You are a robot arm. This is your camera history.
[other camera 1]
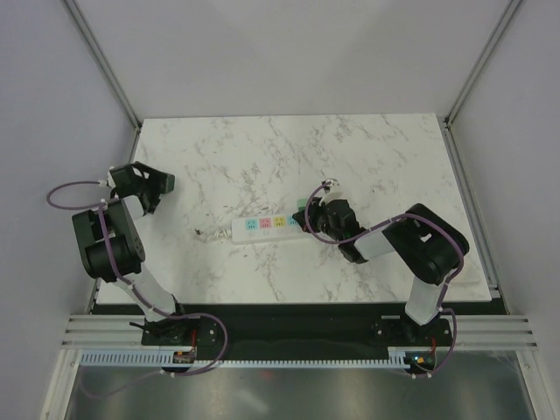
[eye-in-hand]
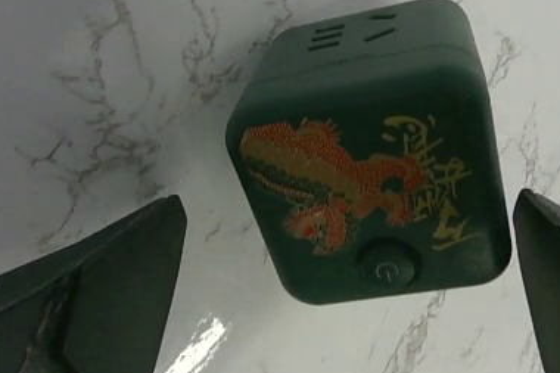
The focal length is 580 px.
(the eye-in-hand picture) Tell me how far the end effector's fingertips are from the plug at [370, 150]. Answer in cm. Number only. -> 3.4
